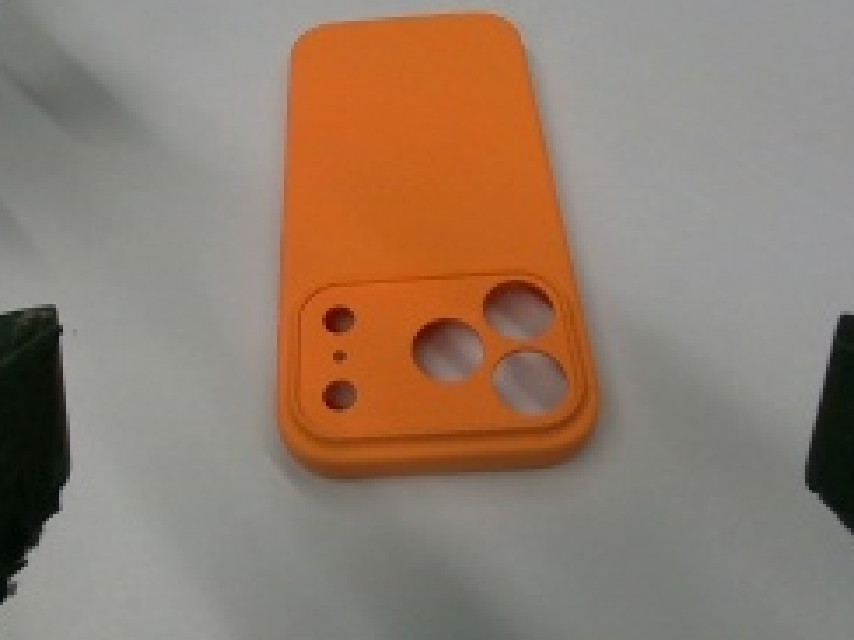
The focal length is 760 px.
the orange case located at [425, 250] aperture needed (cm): 7.3
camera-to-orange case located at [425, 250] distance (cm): 19.7
